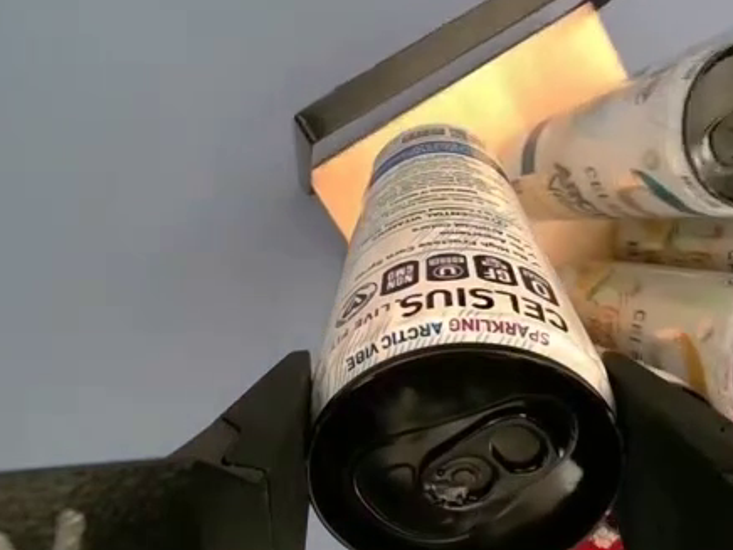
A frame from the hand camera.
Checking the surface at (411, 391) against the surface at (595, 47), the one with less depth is the surface at (411, 391).
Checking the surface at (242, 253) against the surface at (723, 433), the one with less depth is the surface at (723, 433).
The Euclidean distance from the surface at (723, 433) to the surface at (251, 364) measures 296 mm.
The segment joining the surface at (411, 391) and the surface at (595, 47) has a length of 311 mm.
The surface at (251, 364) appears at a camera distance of 339 mm.
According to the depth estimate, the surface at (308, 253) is 343 mm from the camera.
